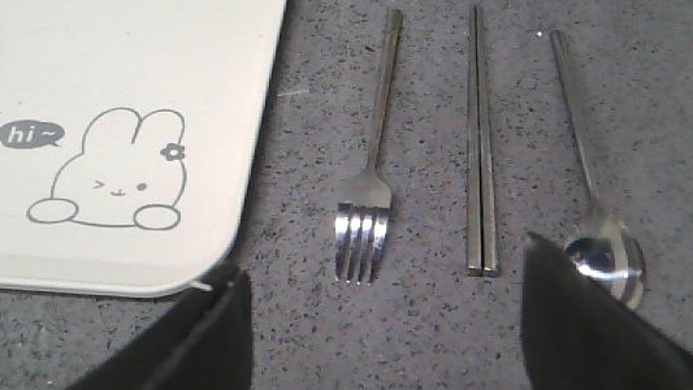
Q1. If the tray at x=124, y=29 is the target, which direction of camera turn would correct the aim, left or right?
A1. left

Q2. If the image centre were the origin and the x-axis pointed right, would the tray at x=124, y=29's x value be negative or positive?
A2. negative

